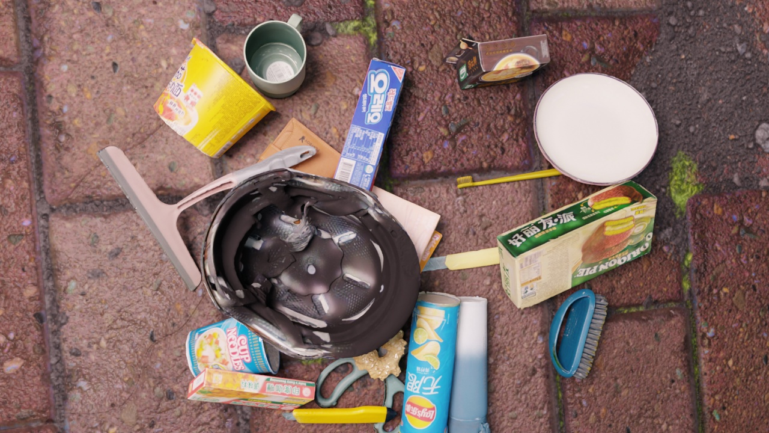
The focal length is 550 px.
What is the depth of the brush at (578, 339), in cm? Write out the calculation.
Opposite edges: (588, 289), (562, 377)
Physical span across the line of sight ~ 14.4 cm
Span in the image = sqrt((588 - 562)**2 + (377 - 289)**2) = 92 px
Depth = focal length * physical span / span in the image = 550 * 14.4 / 92 = 86.1 cm
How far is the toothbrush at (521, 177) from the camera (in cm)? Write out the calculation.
Opposite edges: (457, 183), (557, 170)
Physical span across the line of sight ~ 16.1 cm
Span in the image = sqrt((557 - 457)**2 + (183 - 170)**2) = 101 px
Depth = focal length * physical span / span in the image = 550 * 16.1 / 101 = 87.7 cm
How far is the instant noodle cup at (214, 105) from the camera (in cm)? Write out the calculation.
Opposite edges: (193, 38), (274, 111)
Physical span across the line of sight ~ 14.9 cm
Span in the image = sqrt((274 - 193)**2 + (111 - 38)**2) = 109 px
Depth = focal length * physical span / span in the image = 550 * 14.9 / 109 = 75.2 cm
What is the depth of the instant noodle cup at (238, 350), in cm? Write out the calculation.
Opposite edges: (186, 352), (278, 351)
Physical span across the line of sight ~ 13.0 cm
Span in the image = sqrt((278 - 186)**2 + (352 - 351)**2) = 92 px
Depth = focal length * physical span / span in the image = 550 * 13.0 / 92 = 77.7 cm
